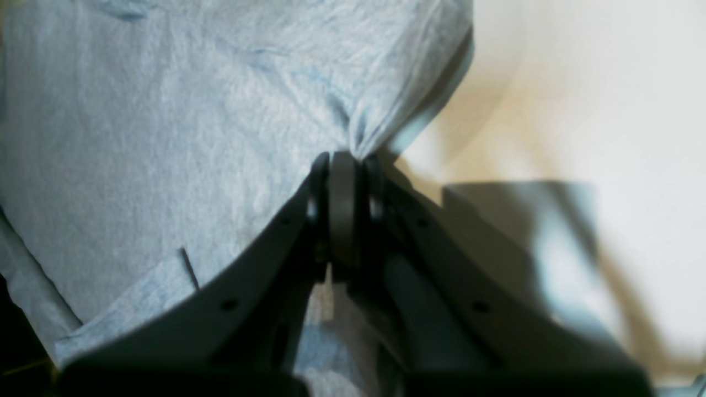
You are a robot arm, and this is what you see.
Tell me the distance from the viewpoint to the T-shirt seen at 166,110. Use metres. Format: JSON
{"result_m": 0.176}
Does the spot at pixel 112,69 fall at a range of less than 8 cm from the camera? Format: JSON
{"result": false}
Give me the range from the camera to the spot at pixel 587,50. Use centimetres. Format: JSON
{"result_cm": 8.4}
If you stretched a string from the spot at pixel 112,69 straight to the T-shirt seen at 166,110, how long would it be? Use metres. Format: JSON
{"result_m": 0.062}
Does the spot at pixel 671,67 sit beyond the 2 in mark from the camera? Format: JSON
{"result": true}
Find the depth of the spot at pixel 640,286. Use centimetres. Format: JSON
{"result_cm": 8.5}
